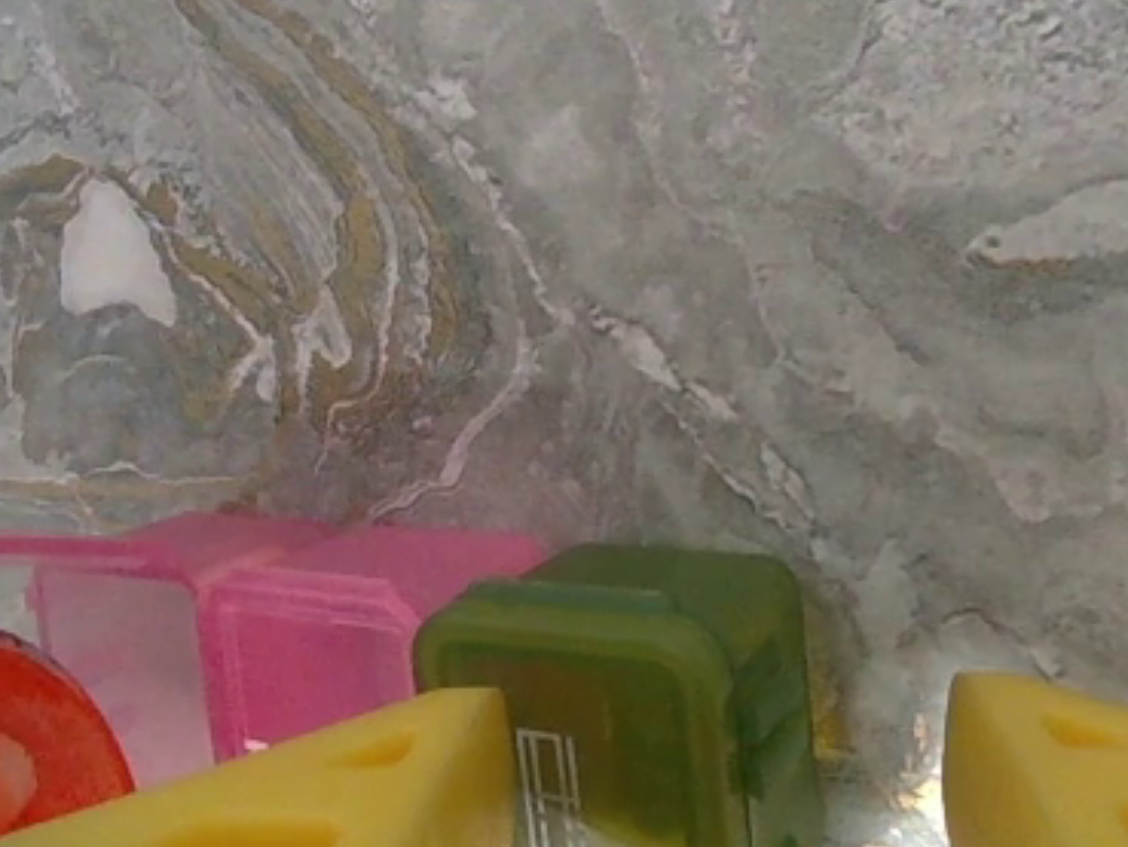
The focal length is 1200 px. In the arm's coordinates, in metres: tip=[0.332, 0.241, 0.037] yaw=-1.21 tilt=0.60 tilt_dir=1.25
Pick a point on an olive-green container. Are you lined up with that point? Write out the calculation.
Olive-green container: pixel (655, 726)
Spot straight below the gripper: (730, 737)
Error right in the image ≈ -0.003 m
Error up in the image ≈ 0.003 m
Image right, in the arm's axes = (cos(yaw), sin(yaw)) = (cos(-1.21), sin(-1.21)) = (0.353, -0.936)
Image up, in the arm's axes = (-sin(yaw), cos(yaw)) = (0.936, 0.353)
Move = error right × image right + error up × image up = -0.003 × (0.353, -0.936) + 0.003 × (0.936, 0.353) = (0.002, 0.004) m
Target = tip + move = (0.332, 0.241) + (0.002, 0.004) = (0.334, 0.245) m
Length of the move = √(0.002² + 0.004²) = 0.004 m
Lined up (within 0.02 m)? 0.004 < 0.02, so yes
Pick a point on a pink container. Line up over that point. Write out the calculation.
Pink container: pixel (319, 634)
Spot straight below the gripper: (730, 737)
Error right in the image ≈ -0.040 m
Error up in the image ≈ 0.003 m
Image right, in the arm's axes = (cos(yaw), sin(yaw)) = (cos(-1.21), sin(-1.21)) = (0.353, -0.936)
Image up, in the arm's axes = (-sin(yaw), cos(yaw)) = (0.936, 0.353)
Move = error right × image right + error up × image up = -0.040 × (0.353, -0.936) + 0.003 × (0.936, 0.353) = (-0.011, 0.038) m
Target = tip + move = (0.332, 0.241) + (-0.011, 0.038) = (0.321, 0.279) m
Length of the move = √((-0.011)² + 0.038²) = 0.040 m
Lined up before moving (within 0.02 m)? 0.040 ≥ 0.02, so no
